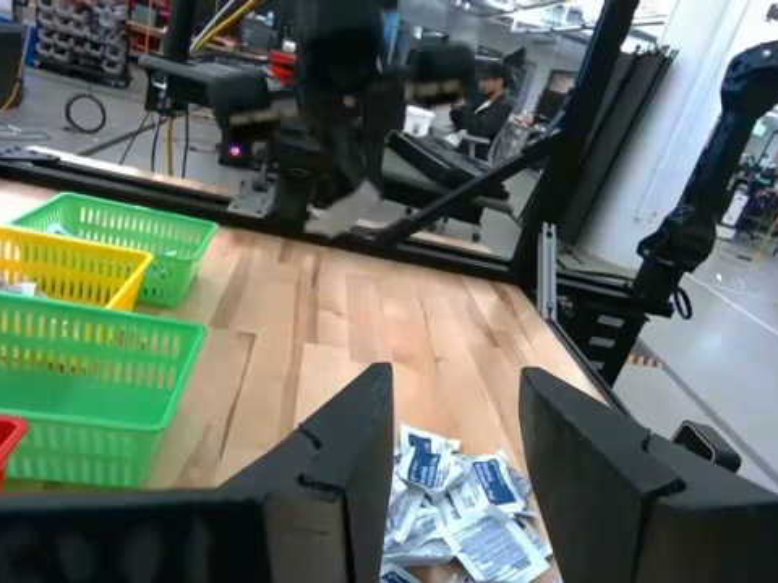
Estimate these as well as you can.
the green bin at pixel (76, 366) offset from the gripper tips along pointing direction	28.4 centimetres
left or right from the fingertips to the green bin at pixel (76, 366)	left
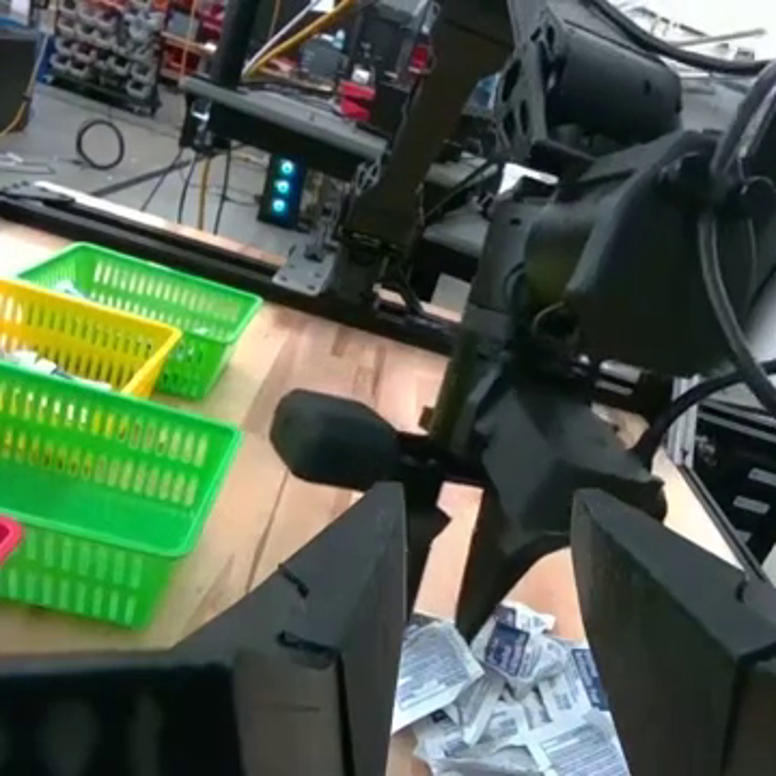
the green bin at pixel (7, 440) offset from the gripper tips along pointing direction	25.1 centimetres
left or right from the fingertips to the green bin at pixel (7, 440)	left
